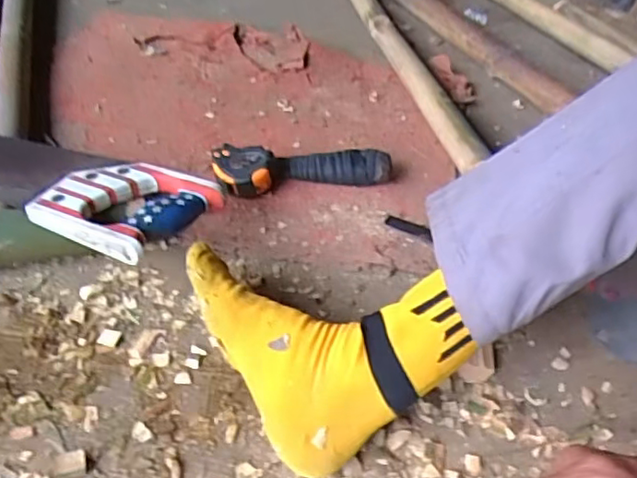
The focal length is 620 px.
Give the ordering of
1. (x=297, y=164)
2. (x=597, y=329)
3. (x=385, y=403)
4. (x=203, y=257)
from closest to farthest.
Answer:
(x=385, y=403) < (x=203, y=257) < (x=597, y=329) < (x=297, y=164)

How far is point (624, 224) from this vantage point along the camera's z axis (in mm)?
416

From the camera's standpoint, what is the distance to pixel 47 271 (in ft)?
1.98

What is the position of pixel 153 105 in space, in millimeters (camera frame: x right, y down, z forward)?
(-222, -179, 835)

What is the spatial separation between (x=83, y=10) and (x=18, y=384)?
750 mm

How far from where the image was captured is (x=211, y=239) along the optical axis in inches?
25.45

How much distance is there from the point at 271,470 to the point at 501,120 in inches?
22.76

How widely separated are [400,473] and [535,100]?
22.91 inches

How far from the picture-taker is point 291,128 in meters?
0.80

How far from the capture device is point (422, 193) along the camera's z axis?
71.4 centimetres

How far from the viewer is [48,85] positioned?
0.84 m

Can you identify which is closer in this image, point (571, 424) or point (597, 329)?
point (571, 424)

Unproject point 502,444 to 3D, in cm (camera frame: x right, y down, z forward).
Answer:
(15.2, 16.9, 50.5)

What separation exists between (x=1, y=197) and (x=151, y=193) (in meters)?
0.14

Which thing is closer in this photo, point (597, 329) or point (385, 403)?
point (385, 403)

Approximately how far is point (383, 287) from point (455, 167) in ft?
0.70

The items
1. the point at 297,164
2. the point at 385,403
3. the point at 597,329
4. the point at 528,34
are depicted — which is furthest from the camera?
the point at 528,34

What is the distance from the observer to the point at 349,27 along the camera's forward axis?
109.5cm

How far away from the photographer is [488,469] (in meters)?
0.49

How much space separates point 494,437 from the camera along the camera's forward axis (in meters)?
0.51

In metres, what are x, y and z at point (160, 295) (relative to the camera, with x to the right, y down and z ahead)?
(-0.150, 0.054, 0.593)

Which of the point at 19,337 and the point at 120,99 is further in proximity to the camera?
the point at 120,99

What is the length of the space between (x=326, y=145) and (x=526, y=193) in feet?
1.24
